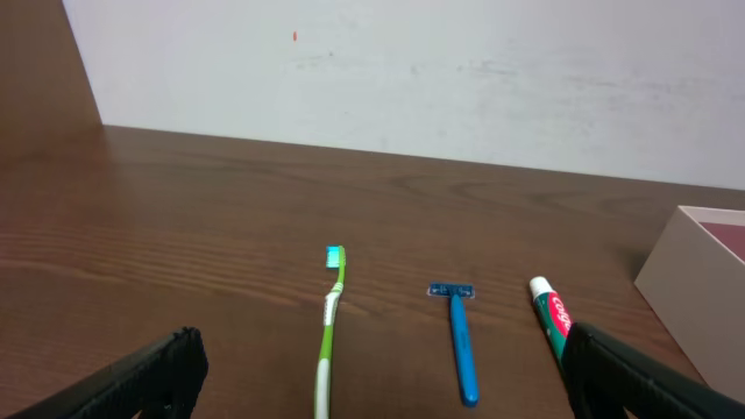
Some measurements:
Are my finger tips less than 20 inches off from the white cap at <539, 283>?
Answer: Yep.
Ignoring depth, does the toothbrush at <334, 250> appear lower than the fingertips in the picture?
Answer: Nope.
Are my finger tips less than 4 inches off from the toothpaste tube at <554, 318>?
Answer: Nope.
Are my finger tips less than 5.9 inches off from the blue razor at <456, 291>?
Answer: Nope.
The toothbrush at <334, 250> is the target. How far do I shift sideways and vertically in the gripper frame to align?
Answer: 1.6 inches to the left, 5.3 inches down.
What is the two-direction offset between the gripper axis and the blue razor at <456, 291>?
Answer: 2.9 inches to the right, 5.7 inches down.
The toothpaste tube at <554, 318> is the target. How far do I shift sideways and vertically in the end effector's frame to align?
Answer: 5.7 inches to the right, 5.5 inches down.
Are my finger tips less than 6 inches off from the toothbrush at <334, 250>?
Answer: Nope.
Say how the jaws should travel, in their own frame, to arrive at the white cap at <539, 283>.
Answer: 5.9 inches to the right, 5.4 inches down, 8.1 inches forward.
